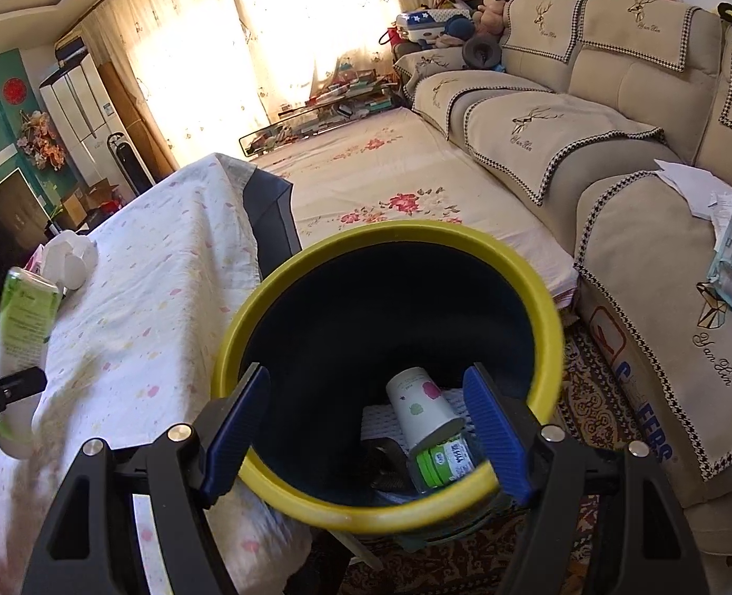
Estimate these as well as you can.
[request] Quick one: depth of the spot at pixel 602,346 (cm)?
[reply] 68.7 centimetres
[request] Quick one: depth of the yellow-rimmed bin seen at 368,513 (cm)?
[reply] 12.7 centimetres
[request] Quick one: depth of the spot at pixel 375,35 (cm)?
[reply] 197.9 centimetres
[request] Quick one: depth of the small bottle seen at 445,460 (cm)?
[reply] 30.4 centimetres
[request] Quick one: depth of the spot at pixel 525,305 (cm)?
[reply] 19.0 centimetres
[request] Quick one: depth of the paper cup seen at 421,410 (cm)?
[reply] 32.4 centimetres
